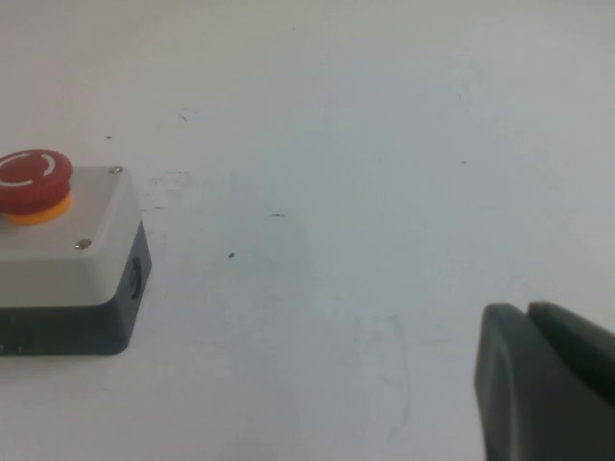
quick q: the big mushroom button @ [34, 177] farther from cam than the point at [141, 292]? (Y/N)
N
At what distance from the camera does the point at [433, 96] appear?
49.4 centimetres from the camera.
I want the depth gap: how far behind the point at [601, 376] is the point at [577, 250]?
by 26.0 centimetres
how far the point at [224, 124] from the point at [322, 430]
roughly 28.4 centimetres
